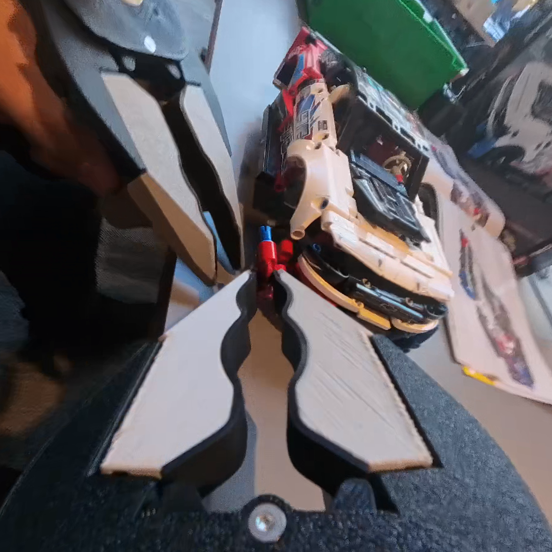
**Question:** the spot at pixel 183,308 or the green bin @ 376,7 nearer to camera
**Answer:** spot at pixel 183,308

**Question:** In this picture, how far from the camera is the car @ 345,211 in centimetres?
**Answer:** 18.3

**Question:** distance camera the spot at pixel 214,98
Answer in centimetres.
**Answer:** 20.5

**Question:** Which has the larger depth value, the spot at pixel 54,206 or the spot at pixel 492,282?
**Answer:** spot at pixel 492,282

